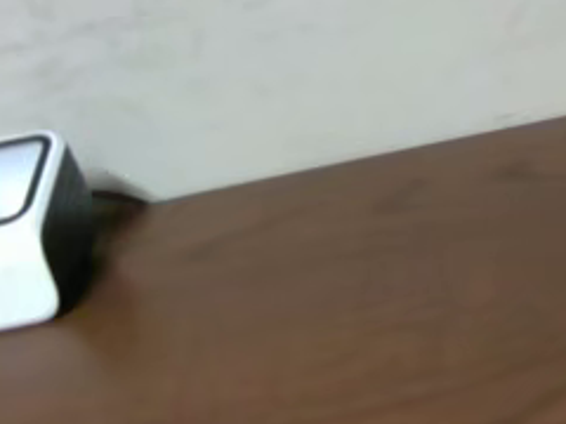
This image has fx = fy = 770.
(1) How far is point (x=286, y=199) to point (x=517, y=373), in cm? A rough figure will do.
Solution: approximately 29 cm
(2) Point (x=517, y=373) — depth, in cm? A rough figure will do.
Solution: approximately 35 cm
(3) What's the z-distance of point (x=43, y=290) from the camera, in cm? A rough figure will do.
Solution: approximately 50 cm
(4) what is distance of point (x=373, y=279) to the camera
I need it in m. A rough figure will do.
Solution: approximately 0.46 m
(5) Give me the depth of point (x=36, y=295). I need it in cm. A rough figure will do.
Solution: approximately 50 cm
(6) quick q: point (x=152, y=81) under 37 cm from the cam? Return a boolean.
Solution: false
